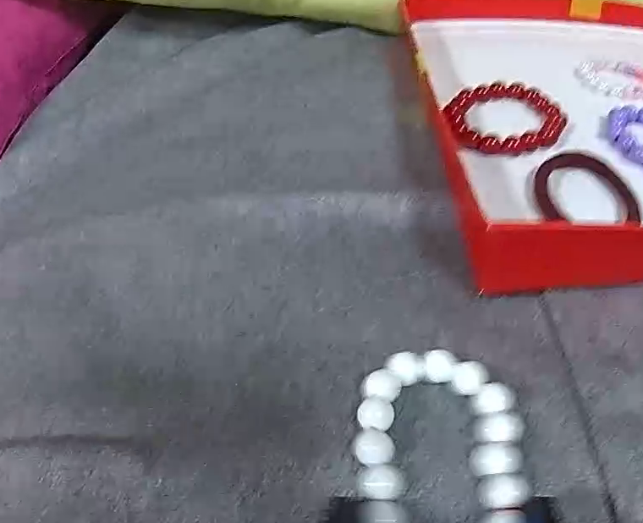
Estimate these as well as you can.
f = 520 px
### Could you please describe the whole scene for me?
A loop of white beads is at the bottom of the view, above a grey fabric surface. At the right is an open red box with a white inside, holding several bracelet-like loops in red, dark brown, purple and a pale clear-and-pink mix. Parts of a magenta item and a yellow-green item show along the top.

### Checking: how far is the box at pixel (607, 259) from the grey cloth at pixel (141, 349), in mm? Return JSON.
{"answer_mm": 159}

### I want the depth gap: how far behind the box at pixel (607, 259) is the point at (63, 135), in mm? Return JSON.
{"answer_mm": 159}

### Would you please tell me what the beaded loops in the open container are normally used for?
Wearing on the wrist as jewellery

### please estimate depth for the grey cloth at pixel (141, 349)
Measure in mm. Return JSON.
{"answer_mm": 171}

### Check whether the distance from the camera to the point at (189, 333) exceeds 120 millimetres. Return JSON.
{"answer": true}

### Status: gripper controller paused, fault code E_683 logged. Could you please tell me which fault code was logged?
E_683

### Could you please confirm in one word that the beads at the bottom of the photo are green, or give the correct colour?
White

